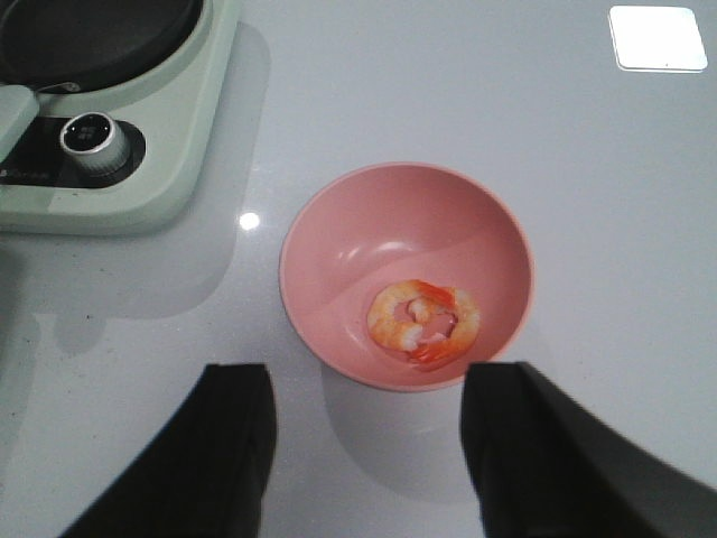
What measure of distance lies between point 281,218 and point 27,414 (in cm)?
19.1

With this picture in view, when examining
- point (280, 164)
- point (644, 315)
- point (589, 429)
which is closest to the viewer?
point (589, 429)

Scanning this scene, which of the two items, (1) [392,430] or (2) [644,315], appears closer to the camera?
(1) [392,430]

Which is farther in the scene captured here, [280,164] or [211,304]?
[280,164]

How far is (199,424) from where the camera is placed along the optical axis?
0.091 meters

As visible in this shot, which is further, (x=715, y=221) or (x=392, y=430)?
(x=715, y=221)

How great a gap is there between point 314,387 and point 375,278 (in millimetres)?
75

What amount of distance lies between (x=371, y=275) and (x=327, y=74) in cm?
18.8

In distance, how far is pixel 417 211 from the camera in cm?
33.6

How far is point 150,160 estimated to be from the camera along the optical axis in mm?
330

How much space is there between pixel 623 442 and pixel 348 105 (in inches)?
14.74

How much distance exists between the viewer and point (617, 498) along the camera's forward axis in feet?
0.235

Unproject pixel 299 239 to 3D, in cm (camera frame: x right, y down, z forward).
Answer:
(-3.1, -0.9, 30.8)

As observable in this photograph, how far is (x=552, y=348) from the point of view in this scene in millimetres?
330

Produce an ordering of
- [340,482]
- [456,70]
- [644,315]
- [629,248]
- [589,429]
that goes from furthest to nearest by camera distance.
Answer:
[456,70], [629,248], [644,315], [340,482], [589,429]

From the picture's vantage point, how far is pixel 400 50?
450mm

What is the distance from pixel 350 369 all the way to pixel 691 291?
0.222 meters

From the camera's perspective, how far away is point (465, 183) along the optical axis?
0.318 metres

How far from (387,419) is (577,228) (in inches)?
7.05

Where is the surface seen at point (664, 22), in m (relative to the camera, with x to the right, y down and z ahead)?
(0.253, -0.190, 0.454)

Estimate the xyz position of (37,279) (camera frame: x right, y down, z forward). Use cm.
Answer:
(-20.7, 1.5, 36.3)

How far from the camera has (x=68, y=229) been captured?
0.336 m

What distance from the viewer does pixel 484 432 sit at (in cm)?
9.6
